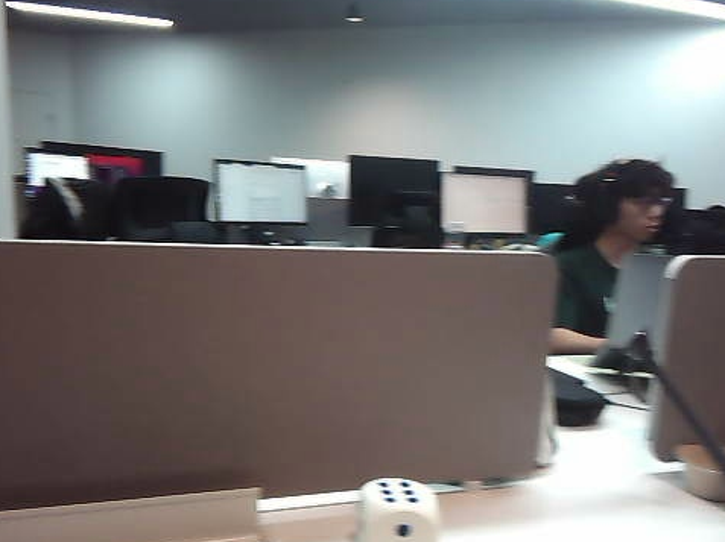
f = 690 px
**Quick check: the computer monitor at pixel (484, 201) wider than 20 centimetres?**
yes

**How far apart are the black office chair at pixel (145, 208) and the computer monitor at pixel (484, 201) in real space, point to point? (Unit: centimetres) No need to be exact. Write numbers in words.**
two hundred eighteen centimetres

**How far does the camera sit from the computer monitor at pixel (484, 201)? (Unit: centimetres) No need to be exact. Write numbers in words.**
three hundred eighty-five centimetres

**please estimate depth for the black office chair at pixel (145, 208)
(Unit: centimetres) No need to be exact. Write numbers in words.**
two hundred twenty-three centimetres

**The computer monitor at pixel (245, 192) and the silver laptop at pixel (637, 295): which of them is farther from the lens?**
the computer monitor

